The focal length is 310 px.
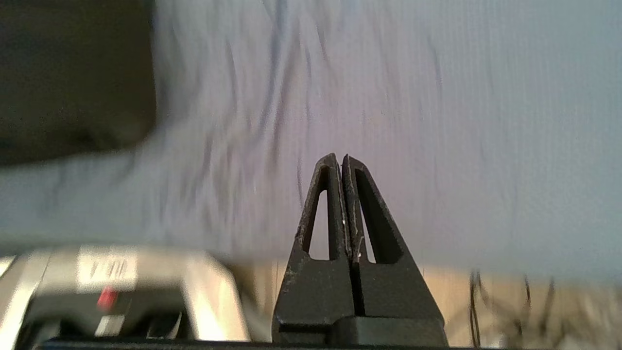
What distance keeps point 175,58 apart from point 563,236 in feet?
1.47

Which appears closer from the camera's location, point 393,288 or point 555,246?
point 393,288

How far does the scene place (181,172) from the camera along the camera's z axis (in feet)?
1.00

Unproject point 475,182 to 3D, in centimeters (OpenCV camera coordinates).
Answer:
(17.3, 0.6, 33.3)

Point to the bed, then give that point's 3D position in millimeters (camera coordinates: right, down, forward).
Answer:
(437,121), at (131, -57, 329)

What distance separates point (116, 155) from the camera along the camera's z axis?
0.30 metres

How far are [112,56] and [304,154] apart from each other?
0.577 feet

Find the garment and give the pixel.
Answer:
(72, 78)

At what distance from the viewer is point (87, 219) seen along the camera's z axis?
0.31m

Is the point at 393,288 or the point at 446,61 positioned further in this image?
the point at 446,61

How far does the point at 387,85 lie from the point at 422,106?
43 millimetres

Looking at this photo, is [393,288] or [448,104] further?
[448,104]

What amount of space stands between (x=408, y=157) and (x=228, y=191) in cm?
18.6

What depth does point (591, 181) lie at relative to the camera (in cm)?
34.5

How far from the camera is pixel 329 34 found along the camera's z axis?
320 millimetres

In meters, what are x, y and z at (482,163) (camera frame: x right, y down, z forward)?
(0.181, -0.014, 0.333)

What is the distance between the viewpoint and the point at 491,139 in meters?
0.33

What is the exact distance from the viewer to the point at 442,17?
33.6 cm

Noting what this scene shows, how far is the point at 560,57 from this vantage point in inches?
13.58
